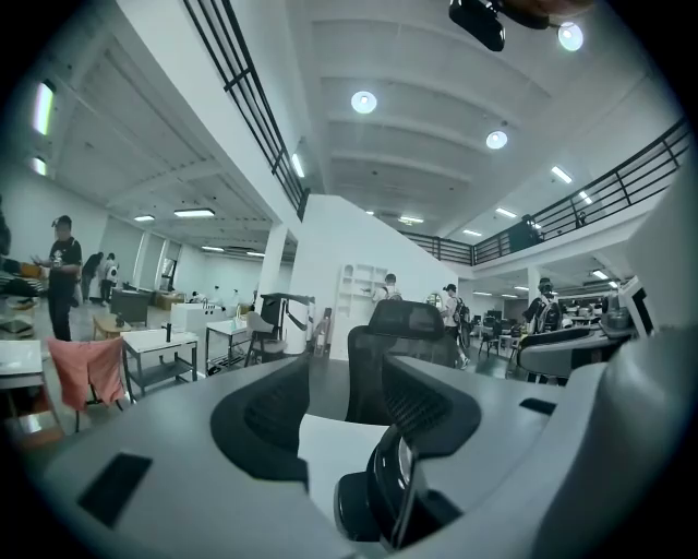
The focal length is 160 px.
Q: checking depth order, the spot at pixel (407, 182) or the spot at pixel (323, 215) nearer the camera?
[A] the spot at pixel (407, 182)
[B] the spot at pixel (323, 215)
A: B
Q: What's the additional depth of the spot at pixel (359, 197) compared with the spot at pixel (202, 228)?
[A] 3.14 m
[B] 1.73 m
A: A
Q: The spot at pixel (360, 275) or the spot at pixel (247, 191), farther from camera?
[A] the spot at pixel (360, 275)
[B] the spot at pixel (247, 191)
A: A
